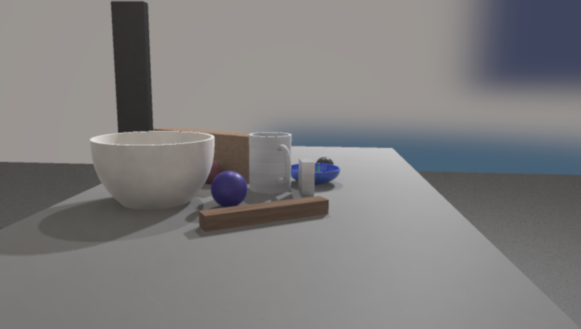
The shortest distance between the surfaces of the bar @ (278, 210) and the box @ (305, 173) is 8.5 cm.
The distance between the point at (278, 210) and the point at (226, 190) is 9.3 cm.
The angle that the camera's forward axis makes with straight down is 80°.
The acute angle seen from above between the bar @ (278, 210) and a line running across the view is 28°.
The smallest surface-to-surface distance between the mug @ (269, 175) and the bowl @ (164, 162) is 7.1 cm.
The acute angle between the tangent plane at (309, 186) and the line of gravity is 0°.
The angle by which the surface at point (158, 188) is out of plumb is 26°.
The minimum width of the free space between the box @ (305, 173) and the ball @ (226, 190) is 10.8 cm.
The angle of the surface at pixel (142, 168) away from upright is 10°.
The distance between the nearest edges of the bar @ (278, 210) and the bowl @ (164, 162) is 8.3 cm.
